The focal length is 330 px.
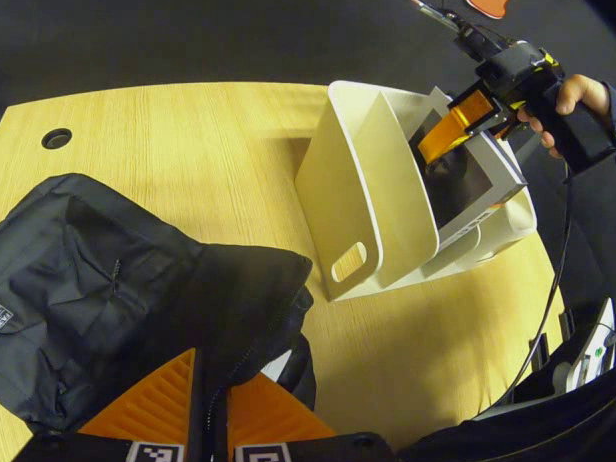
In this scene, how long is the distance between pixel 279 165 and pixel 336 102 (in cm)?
17.1

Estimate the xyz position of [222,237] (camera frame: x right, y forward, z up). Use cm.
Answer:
(-11.3, 41.4, -1.0)

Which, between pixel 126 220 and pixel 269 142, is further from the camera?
pixel 269 142

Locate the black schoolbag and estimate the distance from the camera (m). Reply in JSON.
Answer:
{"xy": [61, 296], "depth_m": 0.244}

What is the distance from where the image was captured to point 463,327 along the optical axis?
0.47 meters

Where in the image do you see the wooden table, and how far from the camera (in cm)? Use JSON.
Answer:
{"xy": [171, 147], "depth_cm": 46.6}

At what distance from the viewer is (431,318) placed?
1.512 ft

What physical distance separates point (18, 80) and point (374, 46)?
698 millimetres

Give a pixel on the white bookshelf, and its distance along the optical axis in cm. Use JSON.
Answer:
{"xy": [367, 196], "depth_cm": 32.8}

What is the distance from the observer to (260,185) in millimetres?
479

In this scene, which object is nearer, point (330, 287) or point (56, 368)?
point (56, 368)

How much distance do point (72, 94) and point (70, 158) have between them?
194mm

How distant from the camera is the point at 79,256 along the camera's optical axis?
27.4cm

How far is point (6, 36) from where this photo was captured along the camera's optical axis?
0.794 feet

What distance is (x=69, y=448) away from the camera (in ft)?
0.15

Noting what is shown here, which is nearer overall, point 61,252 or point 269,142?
point 61,252

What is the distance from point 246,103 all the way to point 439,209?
416 millimetres

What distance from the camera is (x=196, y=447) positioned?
6.6 cm

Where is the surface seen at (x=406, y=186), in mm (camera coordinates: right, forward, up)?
(124, 379, 59)

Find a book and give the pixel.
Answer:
[477,182]

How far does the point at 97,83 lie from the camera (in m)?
0.45
